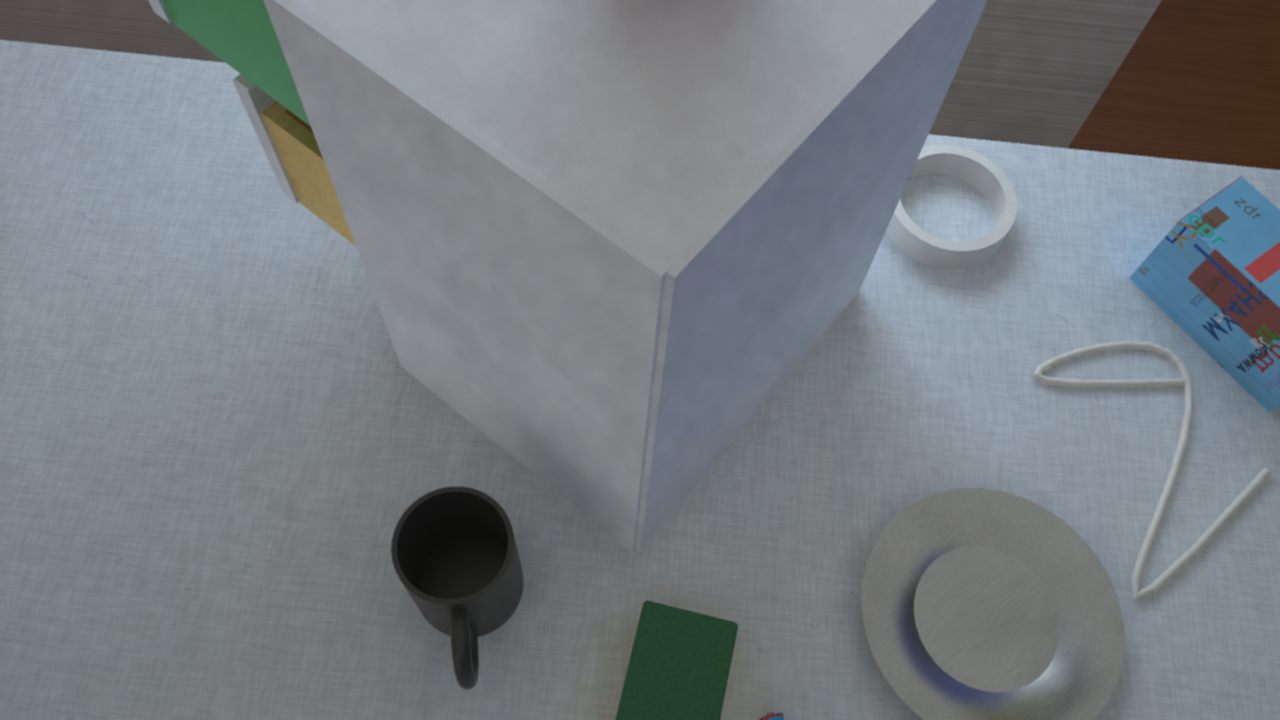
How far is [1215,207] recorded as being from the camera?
69.1cm

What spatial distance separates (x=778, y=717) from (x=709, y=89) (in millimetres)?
369

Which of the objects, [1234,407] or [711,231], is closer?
[711,231]

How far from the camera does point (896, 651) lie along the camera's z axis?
2.031 feet

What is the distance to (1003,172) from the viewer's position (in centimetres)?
76.2

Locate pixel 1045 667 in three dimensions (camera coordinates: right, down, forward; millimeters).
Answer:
(240, 182, 626)

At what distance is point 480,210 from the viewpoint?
420mm

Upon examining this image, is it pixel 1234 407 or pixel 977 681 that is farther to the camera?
pixel 1234 407

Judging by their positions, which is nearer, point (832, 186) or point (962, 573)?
point (832, 186)

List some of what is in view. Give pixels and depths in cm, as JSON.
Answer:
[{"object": "plate", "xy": [991, 611], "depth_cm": 64.0}]

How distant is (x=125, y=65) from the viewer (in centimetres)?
80.7

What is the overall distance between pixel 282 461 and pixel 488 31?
368 millimetres

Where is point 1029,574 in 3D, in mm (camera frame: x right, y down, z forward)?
(239, 132, 651)

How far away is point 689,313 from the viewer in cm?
40.1

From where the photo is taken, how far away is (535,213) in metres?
0.387

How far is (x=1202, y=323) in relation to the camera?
0.718 metres

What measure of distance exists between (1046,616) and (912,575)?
83 millimetres

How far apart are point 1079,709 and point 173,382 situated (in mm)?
593
